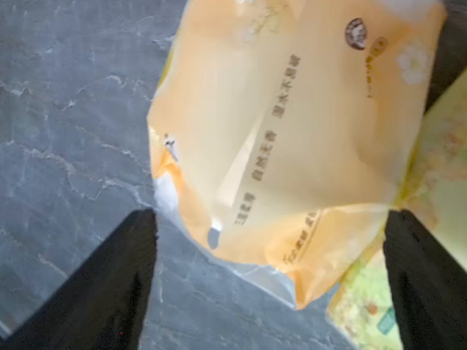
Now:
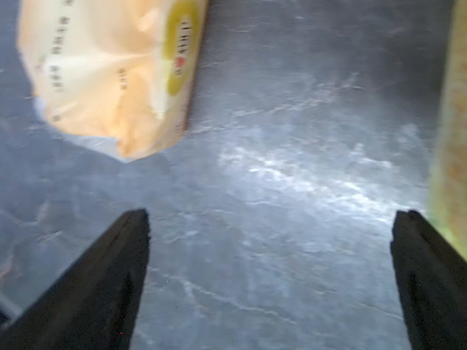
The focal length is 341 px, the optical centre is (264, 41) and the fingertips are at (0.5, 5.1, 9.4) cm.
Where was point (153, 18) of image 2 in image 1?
[389, 153]
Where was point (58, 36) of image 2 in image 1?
[260, 156]
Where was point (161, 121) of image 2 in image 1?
[334, 271]
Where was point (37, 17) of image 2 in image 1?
[199, 104]
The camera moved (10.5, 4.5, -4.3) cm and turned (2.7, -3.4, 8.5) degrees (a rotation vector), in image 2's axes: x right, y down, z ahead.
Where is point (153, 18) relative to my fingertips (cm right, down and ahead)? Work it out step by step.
Match in image 1: (389, 153)
Lens distortion: small
With the camera's turn undone = (389, 153) rotated by (-2.7, 3.4, -8.5) degrees = (432, 152)
Parallax in x = 432 - 153 = 279 px
Pixels from centre = 432 - 264 = 168 px
Depth = (focal length · move right - pixels from centre · move ahead) / parallax = (341 · 10.5 - 168 · (-4.3)) / 279 = (3580.5 - (-722.4)) / 279 = 4302.9 / 279 = 15.4 cm
Right of the camera = (x - centre x) · depth / focal length = (153 - 264) · 15.4 / 341 = -5.0 cm
Down from the camera = (y - centre y) · depth / focal length = (18 - 41) · 15.4 / 341 = -1.0 cm
From the fingertips = (right, down, depth) - fingertips = (-5.0, -1.0, 15.4) - (0.5, 5.1, 9.4) = (-5.5, -6.1, 6.0) cm
Between the fingers? no
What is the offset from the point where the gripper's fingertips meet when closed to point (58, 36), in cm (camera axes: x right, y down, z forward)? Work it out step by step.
Match in image 1: (260, 156)
Lens distortion: small
With the camera's turn undone = (260, 156) rotated by (-2.7, 3.4, -8.5) degrees = (299, 172)
Parallax in x = 299 - 58 = 241 px
Pixels from centre = 299 - 264 = 35 px
Depth = (focal length · move right - pixels from centre · move ahead) / parallax = (341 · 10.5 - 35 · (-4.3)) / 241 = (3580.5 - (-150.5)) / 241 = 3731 / 241 = 15.5 cm
Right of the camera = (x - centre x) · depth / focal length = (58 - 264) · 15.5 / 341 = -9.4 cm
Down from the camera = (y - centre y) · depth / focal length = (36 - 41) · 15.5 / 341 = -0.2 cm
From the fingertips = (right, down, depth) - fingertips = (-9.4, -0.2, 15.5) - (0.5, 5.1, 9.4) = (-9.9, -5.3, 6.1) cm
Between the fingers? no
